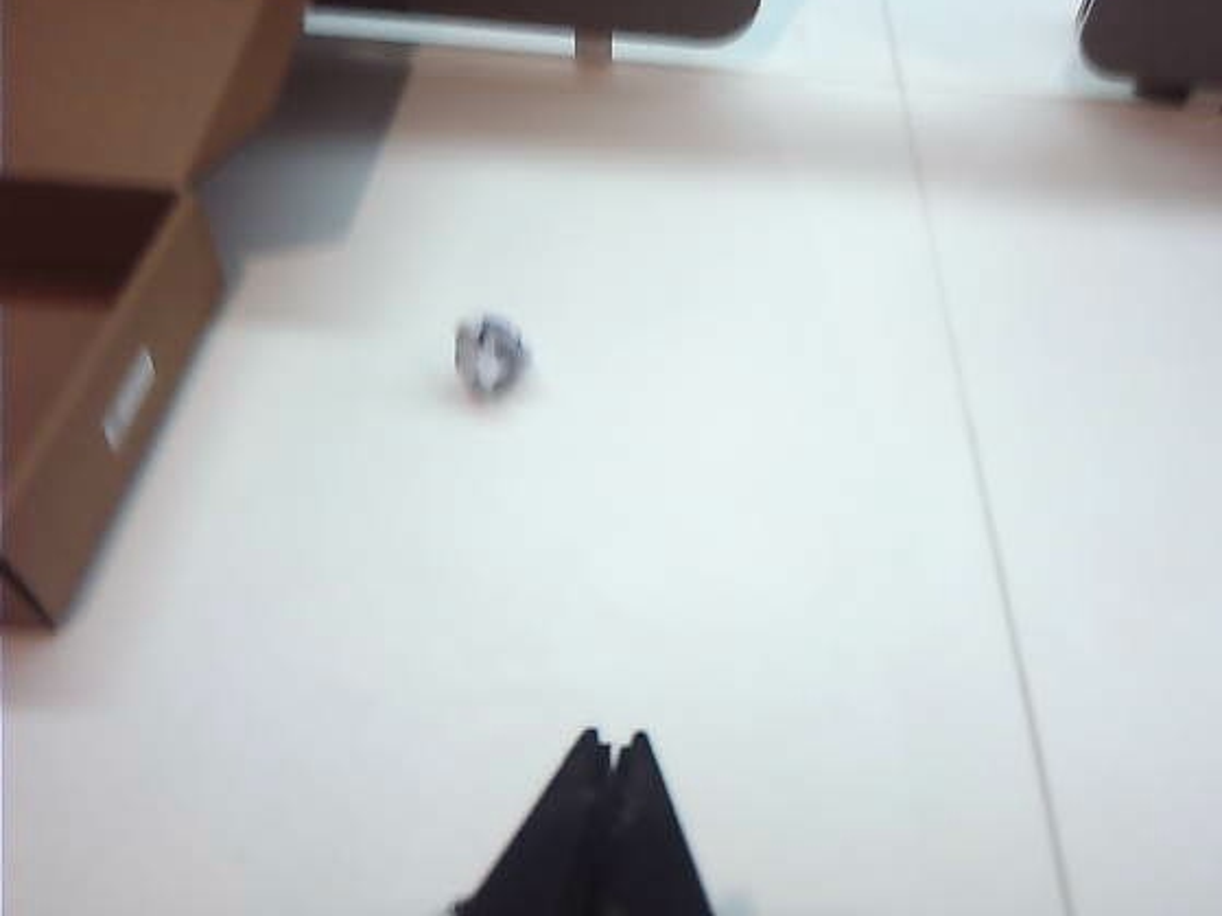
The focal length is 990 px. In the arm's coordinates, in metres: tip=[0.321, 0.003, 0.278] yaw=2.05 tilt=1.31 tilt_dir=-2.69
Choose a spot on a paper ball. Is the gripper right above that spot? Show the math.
Paper ball: pixel (488, 355)
Going straight down, the gripper lands: below the image
Offset right in the image ≈ -0.073 m
Offset up in the image ≈ 0.269 m
Image right, in the arm's axes = (cos(yaw), sin(yaw)) = (cos(2.05), sin(2.05)) = (-0.461, 0.887)
Image up, in the arm's axes = (-sin(yaw), cos(yaw)) = (-0.887, -0.461)
Move = offset right * image right + offset up * image up = -0.073 * (-0.461, 0.887) + 0.269 * (-0.887, -0.461) = (-0.205, -0.189) m
New position = tip + move = (0.321, 0.003) + (-0.205, -0.189) = (0.116, -0.186) m
Length of the move = sqrt((-0.205)^2 + (-0.189)^2) = 0.279 m
Lined up (within 0.02 m)? 0.279 >= 0.02, so no
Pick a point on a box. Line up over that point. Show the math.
Box: pixel (101, 414)
Going straight down, the gripper lands: below the image
Offset right in the image ≈ -0.203 m
Offset up in the image ≈ 0.204 m
Image right, in the arm's axes = (cos(yaw), sin(yaw)) = (cos(2.05), sin(2.05)) = (-0.461, 0.887)
Image up, in the arm's axes = (-sin(yaw), cos(yaw)) = (-0.887, -0.461)
Move = offset right * image right + offset up * image up = -0.203 * (-0.461, 0.887) + 0.204 * (-0.887, -0.461) = (-0.087, -0.274) m
New position = tip + move = (0.321, 0.003) + (-0.087, -0.274) = (0.234, -0.271) m
Length of the move = sqrt((-0.087)^2 + (-0.274)^2) = 0.287 m
Lined up before moving (within 0.02 m)? 0.287 >= 0.02, so no
